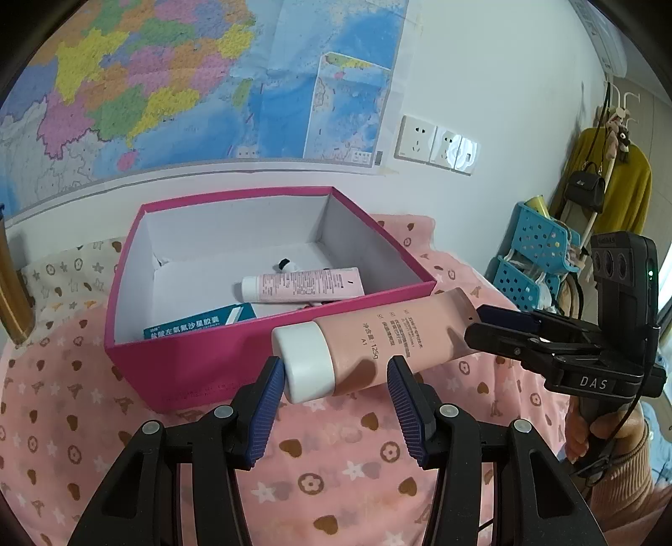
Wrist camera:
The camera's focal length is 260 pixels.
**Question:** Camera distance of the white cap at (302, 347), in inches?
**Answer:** Estimated at 4.8 inches.

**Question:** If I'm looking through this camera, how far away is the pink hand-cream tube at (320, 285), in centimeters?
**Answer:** Looks like 30.4 centimeters.

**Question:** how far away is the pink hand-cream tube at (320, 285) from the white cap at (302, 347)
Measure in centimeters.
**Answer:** roughly 18.7 centimeters

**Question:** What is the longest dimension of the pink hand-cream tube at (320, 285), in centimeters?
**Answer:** Around 14.5 centimeters, longest side.

